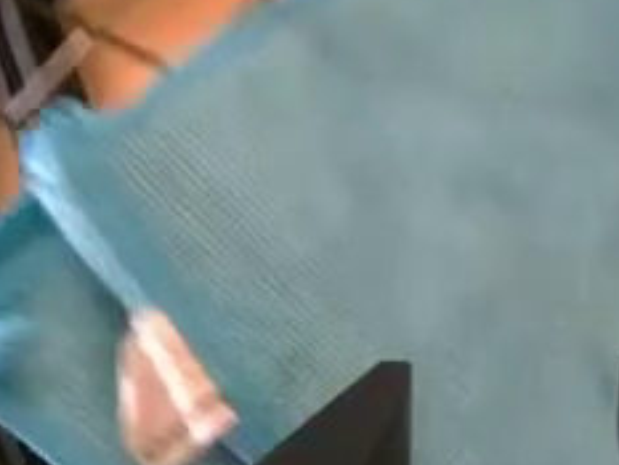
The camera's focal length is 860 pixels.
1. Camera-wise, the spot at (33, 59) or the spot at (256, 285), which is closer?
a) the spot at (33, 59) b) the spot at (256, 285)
b)
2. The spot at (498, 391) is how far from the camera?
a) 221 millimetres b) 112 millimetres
a)
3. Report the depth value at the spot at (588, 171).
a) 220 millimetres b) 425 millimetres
a)
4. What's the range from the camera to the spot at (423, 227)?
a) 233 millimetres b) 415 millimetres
a)
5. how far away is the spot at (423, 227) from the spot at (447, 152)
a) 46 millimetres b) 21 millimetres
b)
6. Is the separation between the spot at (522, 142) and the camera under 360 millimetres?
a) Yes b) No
a)
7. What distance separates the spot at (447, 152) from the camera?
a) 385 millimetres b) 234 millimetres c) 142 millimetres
b)
